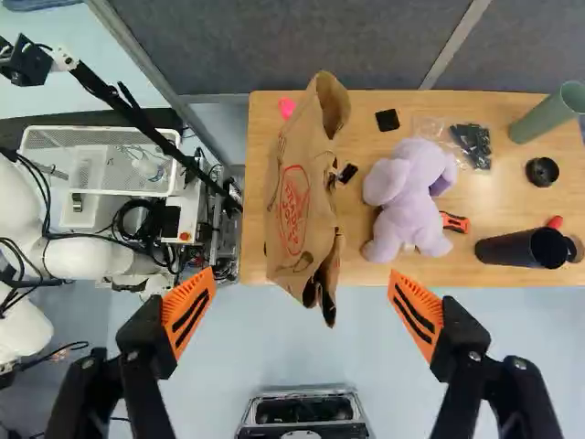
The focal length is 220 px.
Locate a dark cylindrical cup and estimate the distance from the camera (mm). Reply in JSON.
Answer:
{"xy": [517, 250], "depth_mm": 464}

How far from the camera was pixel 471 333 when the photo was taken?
11.2cm

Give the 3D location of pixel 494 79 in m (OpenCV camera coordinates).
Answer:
(0.620, -0.481, 0.669)

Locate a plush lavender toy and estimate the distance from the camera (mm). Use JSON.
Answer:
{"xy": [412, 196], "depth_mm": 499}

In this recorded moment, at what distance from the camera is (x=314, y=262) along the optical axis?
31.6 centimetres

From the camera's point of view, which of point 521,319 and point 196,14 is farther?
point 521,319

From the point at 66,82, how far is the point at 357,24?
2195 mm

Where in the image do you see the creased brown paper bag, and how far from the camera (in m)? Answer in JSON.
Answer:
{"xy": [298, 183], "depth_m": 0.435}

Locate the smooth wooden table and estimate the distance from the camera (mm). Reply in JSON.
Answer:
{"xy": [499, 196], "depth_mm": 621}

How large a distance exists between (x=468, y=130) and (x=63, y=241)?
1.133m

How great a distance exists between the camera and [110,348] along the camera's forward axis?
1.262 metres

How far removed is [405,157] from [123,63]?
6.978ft

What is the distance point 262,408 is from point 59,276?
104.6cm

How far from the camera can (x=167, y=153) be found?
584mm

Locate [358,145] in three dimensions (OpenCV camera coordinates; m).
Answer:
(0.178, -0.253, 0.656)

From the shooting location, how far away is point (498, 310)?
48.16 inches

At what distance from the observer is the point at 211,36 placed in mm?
549

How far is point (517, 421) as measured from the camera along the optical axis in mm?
80

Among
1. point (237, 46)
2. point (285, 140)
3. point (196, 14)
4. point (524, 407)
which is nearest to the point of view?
point (524, 407)

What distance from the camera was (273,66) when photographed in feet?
2.098

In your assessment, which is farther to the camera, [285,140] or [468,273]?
[468,273]
